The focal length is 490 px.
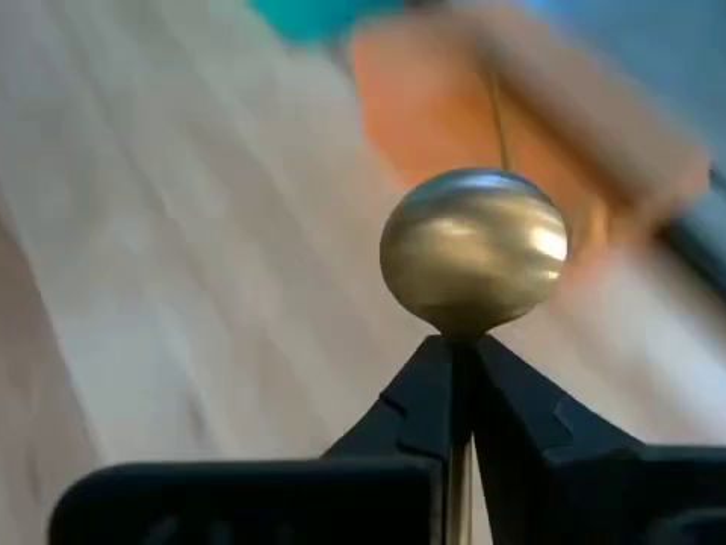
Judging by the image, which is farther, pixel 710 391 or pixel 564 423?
pixel 710 391

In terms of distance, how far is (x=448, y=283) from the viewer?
8.9 centimetres

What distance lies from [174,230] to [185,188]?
0.100ft

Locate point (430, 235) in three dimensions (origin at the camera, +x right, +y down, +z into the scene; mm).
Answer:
(12, -7, 89)

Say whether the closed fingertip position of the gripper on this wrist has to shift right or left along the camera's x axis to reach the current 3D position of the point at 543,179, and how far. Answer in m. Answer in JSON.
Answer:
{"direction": "right", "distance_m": 0.097}

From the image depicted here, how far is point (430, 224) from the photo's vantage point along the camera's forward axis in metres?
0.090

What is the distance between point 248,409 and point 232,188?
0.134 metres

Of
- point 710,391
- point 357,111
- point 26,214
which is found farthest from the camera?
point 357,111

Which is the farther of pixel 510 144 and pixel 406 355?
pixel 510 144

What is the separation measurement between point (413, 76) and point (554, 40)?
0.303ft

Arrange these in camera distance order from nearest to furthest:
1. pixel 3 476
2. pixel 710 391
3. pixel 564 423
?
pixel 564 423 < pixel 3 476 < pixel 710 391

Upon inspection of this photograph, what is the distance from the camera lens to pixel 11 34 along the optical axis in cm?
36.2

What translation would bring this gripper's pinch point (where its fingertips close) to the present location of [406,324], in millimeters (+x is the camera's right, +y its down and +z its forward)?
(2, 9, 153)

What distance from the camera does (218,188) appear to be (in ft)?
0.986

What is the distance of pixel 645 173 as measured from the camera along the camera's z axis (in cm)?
27.8

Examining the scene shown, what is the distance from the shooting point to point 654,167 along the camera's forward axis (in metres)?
0.270

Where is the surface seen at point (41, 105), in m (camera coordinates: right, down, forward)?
(-0.200, -0.105, 0.328)

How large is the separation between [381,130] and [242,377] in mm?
173

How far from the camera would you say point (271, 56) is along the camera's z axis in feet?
1.201

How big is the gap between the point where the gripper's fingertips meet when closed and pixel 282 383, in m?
0.151

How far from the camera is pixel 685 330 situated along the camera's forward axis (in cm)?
26.4

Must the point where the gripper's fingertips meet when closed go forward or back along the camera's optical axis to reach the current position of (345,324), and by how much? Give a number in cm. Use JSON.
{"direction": "forward", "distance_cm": 15.1}

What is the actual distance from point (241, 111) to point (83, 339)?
0.173m

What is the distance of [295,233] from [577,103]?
198 millimetres

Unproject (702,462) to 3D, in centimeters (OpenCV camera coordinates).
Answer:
(2.4, 1.4, 3.3)

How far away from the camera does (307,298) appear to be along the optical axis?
26.5 centimetres

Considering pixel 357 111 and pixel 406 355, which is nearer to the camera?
pixel 406 355
